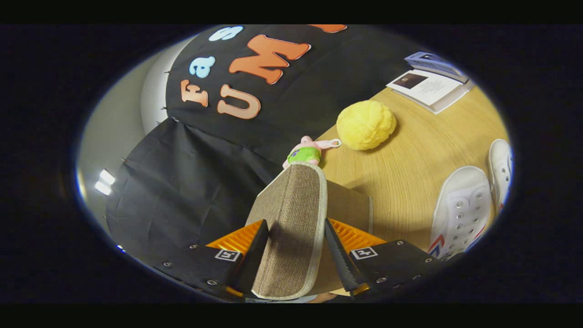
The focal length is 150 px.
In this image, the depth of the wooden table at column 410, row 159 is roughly 22.2 cm.
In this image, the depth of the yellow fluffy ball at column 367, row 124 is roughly 26.7 cm.
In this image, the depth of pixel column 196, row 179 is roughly 86.7 cm.
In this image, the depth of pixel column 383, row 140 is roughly 29.2 cm.
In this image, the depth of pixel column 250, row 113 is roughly 75.9 cm.
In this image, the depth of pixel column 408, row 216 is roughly 17.6 cm.
